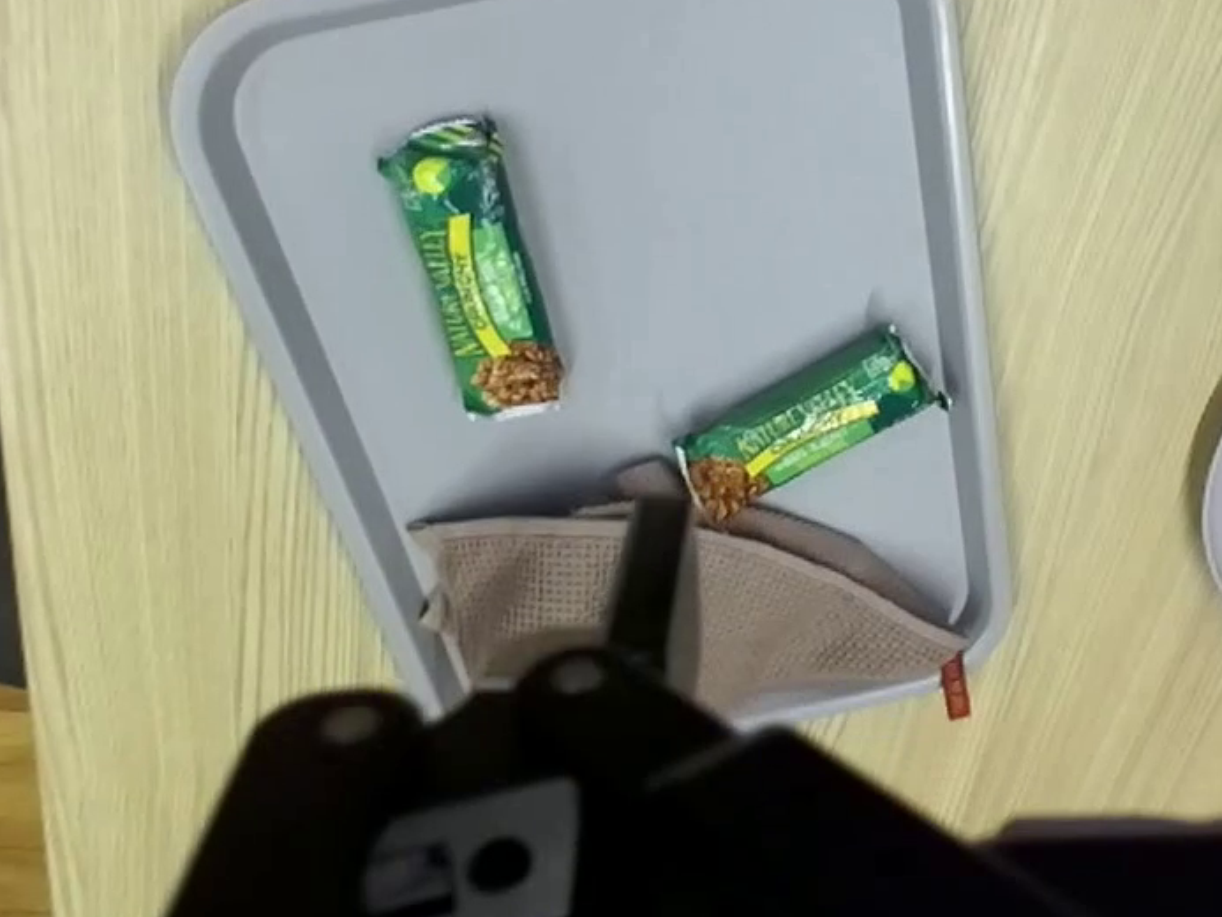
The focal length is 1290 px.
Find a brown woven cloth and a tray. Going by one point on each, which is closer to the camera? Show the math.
Brown woven cloth: pixel (801, 633), depth ≈ 64.6 cm
Tray: pixel (699, 55), depth ≈ 51.3 cm
Depths: 51.3 < 64.6
Closer: tray
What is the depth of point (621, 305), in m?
0.562
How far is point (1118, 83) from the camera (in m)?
0.551
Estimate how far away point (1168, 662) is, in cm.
73.1
